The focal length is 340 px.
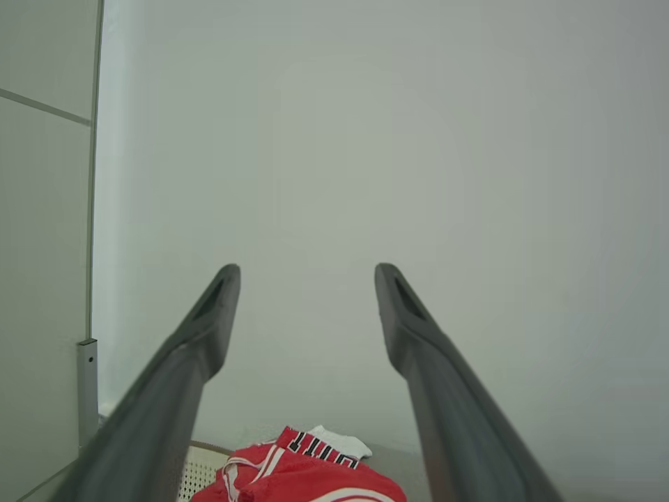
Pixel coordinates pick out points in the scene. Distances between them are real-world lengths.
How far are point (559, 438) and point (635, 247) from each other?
0.328 m

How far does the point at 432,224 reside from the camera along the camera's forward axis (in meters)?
0.608

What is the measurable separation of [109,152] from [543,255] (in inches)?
35.92

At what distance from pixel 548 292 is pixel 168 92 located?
0.849 metres

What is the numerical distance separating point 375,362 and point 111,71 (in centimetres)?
83.7

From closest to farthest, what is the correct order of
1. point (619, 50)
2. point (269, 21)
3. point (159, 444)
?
1. point (159, 444)
2. point (619, 50)
3. point (269, 21)

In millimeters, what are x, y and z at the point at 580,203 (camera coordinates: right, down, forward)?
(386, -75, 554)

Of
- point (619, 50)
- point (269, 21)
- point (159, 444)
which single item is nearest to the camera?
point (159, 444)

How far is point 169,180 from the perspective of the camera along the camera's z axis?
0.724 m

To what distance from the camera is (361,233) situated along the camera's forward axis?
0.634 m

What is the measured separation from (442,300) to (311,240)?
0.264 m

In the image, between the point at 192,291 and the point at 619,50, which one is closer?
the point at 619,50

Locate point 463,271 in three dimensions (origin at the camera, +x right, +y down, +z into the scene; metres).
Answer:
(0.221, 0.036, 0.597)

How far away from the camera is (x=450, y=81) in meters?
0.595

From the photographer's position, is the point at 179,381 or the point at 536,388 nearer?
the point at 179,381

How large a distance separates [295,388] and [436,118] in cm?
57.2

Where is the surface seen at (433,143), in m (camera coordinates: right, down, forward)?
(0.169, -0.186, 0.603)

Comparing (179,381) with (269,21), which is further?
(269,21)

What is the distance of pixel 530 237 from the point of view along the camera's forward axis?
1.876 ft

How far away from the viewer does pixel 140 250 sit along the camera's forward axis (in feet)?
2.445

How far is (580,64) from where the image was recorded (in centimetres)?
54.7

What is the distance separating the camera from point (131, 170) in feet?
2.455

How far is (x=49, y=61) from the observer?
53.2 centimetres
